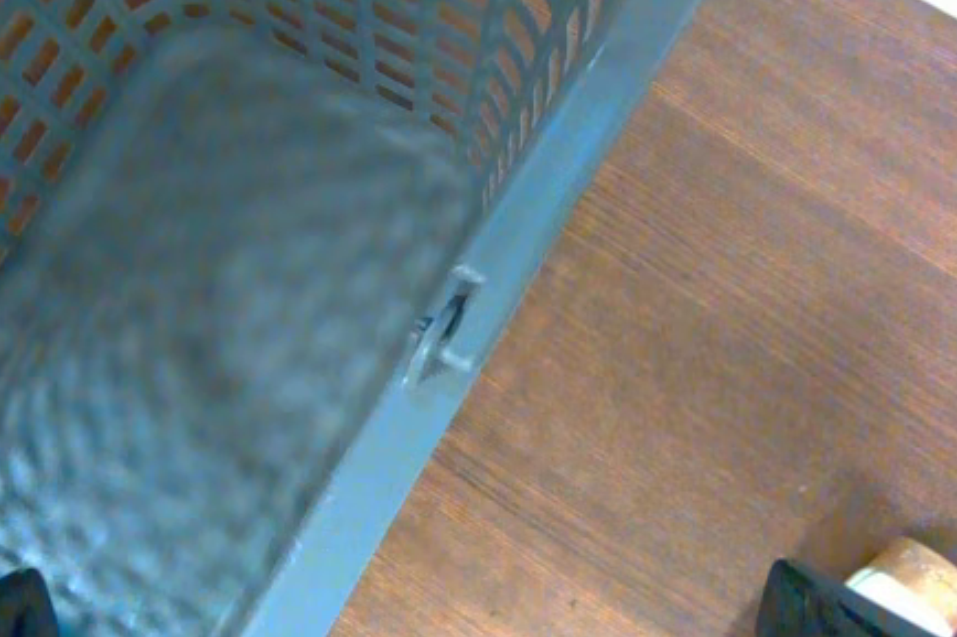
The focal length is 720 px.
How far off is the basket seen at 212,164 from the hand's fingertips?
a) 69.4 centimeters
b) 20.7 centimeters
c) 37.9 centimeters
c) 37.9 centimeters
